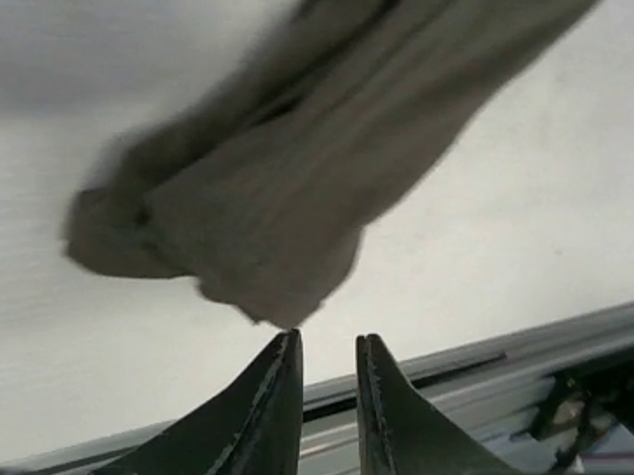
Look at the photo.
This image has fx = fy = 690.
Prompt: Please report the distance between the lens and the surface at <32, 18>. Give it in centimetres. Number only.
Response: 17.1

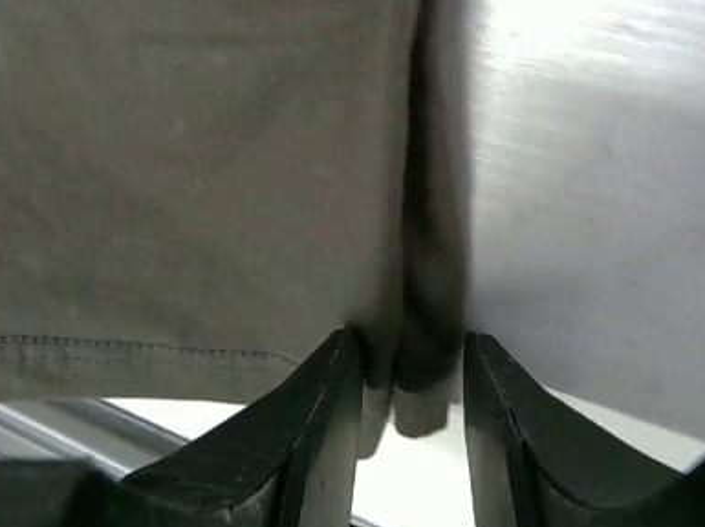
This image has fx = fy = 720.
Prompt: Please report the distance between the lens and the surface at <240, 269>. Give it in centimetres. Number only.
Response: 15.8

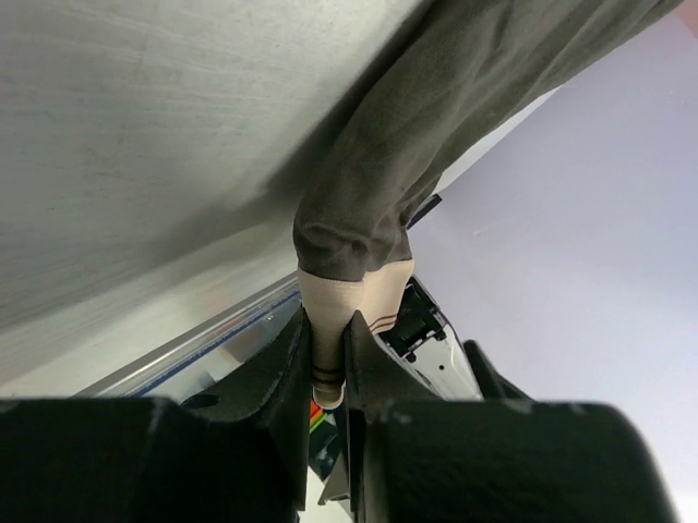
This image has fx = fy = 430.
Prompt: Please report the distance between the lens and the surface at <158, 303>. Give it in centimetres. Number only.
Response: 15.1

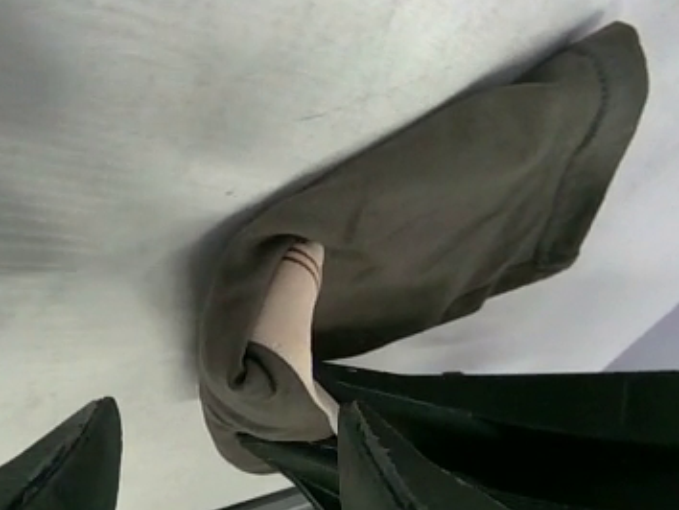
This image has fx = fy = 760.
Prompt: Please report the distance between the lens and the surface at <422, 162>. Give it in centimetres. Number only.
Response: 21.1

